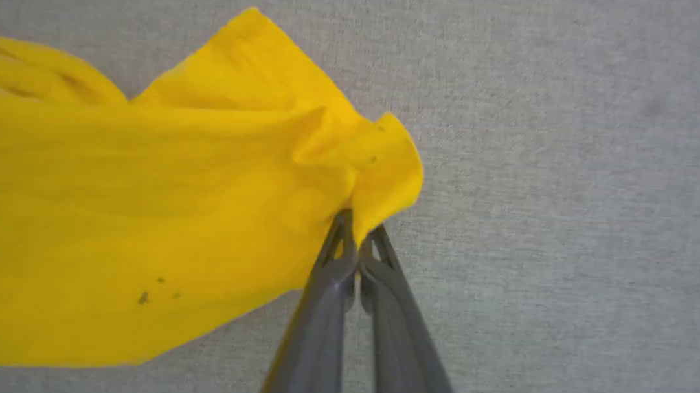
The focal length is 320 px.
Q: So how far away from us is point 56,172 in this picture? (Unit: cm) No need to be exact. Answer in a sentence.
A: Looking through the camera, point 56,172 is about 11 centimeters away.
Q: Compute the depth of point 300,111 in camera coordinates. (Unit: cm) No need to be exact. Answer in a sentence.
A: Point 300,111 lies at roughly 12 centimeters from the camera.
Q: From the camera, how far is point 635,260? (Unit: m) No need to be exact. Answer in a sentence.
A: The camera sees point 635,260 at a depth of 0.13 meters.
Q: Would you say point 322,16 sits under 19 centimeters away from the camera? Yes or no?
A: yes
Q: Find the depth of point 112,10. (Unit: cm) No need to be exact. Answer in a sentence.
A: Point 112,10 is at a depth of 12 centimeters.
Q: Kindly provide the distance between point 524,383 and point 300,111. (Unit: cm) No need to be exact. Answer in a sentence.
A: The vector from point 524,383 to point 300,111 has a length of 14 centimeters.
